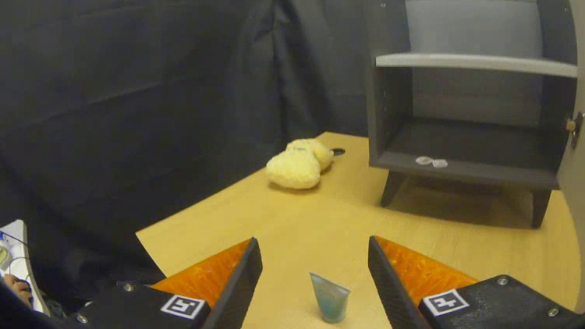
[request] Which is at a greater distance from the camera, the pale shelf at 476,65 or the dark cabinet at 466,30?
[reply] dark cabinet
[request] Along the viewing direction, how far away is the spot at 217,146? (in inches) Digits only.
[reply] 40
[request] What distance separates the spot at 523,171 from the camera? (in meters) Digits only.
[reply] 0.27
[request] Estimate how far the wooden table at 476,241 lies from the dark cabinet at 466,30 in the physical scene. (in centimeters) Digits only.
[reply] 51
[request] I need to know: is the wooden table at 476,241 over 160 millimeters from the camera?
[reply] yes
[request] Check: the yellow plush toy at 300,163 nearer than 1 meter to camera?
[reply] yes
